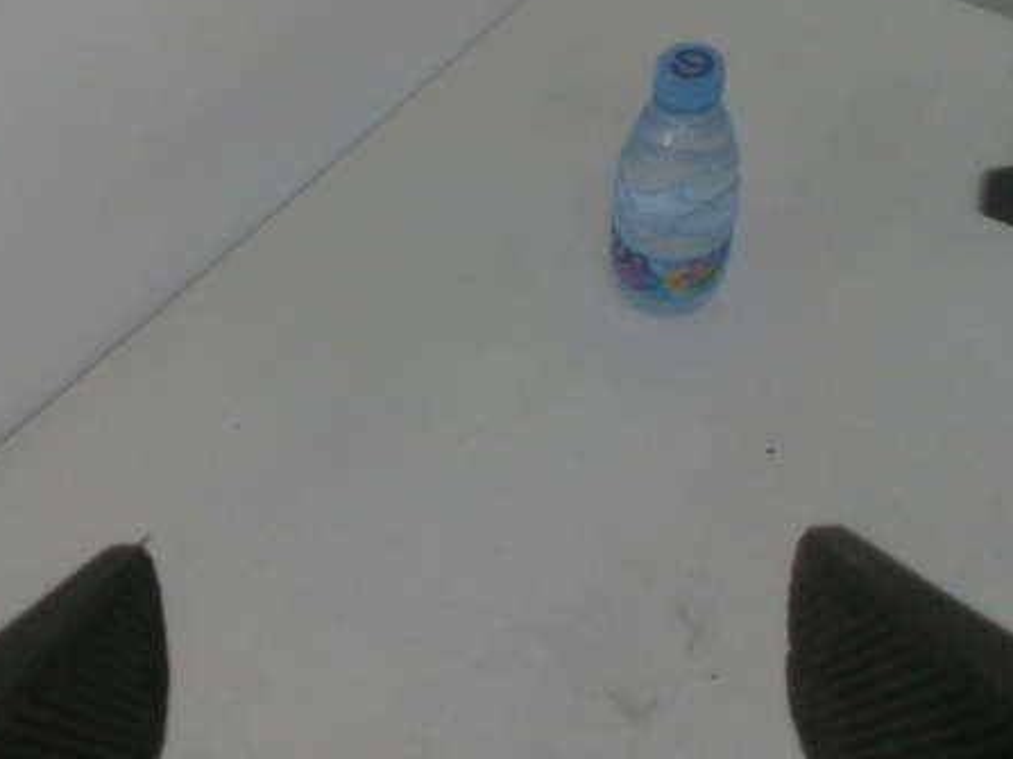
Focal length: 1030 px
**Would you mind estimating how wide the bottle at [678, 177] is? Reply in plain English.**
In reality, the bottle at [678, 177] is 58 millimeters wide.

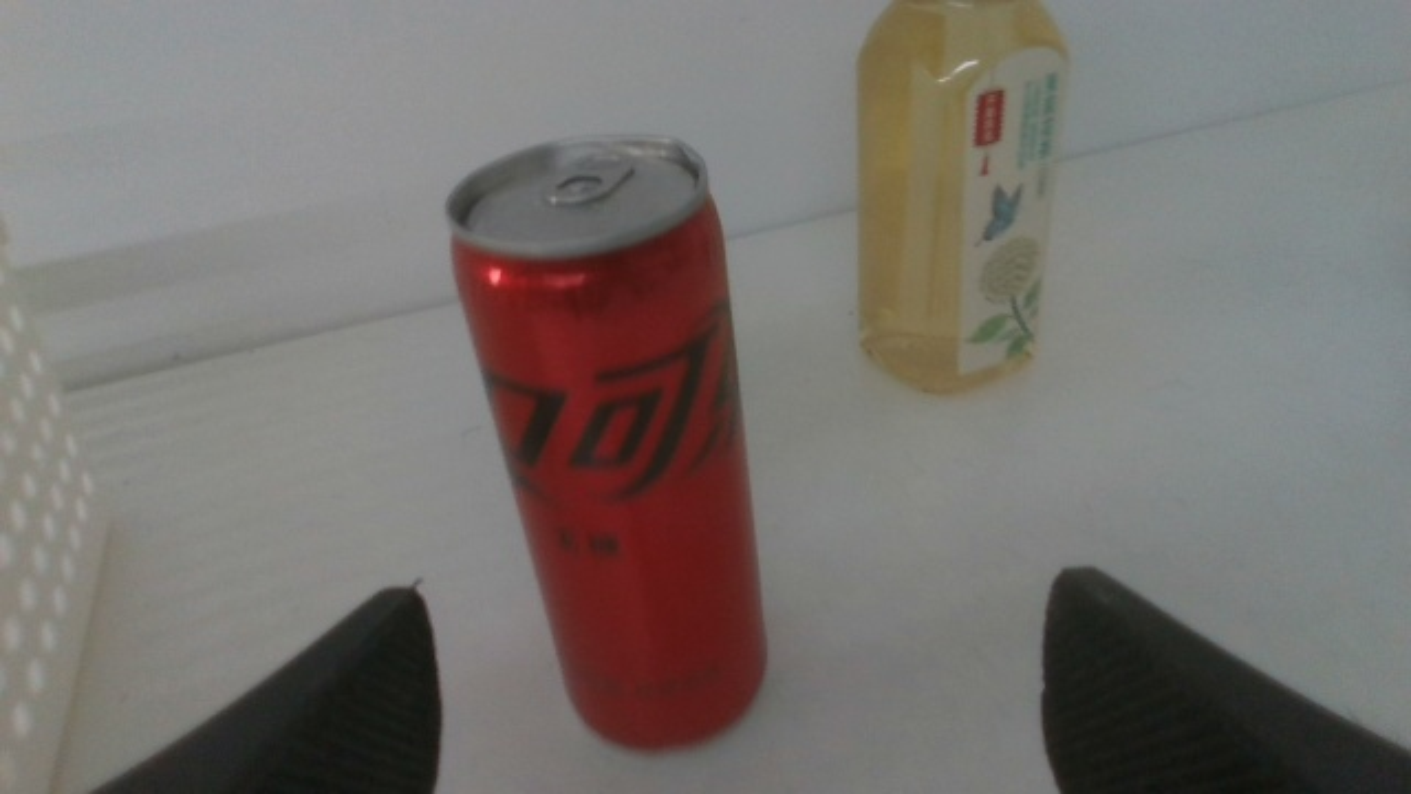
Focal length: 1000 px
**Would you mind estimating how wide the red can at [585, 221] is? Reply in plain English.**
In reality, the red can at [585, 221] is 51 millimeters wide.

